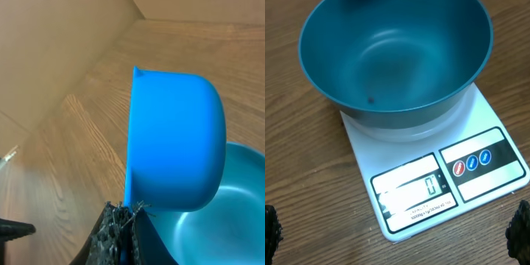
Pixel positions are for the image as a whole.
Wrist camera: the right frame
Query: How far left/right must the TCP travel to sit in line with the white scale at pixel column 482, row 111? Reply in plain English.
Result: The left/right gap between the gripper fingers and the white scale at pixel column 482, row 111 measures 3.5 in to the right.
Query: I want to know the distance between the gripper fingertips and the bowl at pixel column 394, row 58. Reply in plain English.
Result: Right now, the bowl at pixel column 394, row 58 is 8.8 in from the gripper tips.
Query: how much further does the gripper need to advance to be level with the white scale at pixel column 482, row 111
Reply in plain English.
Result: In the gripper's forward direction, the gap from the tips to the white scale at pixel column 482, row 111 measures 6.7 in.
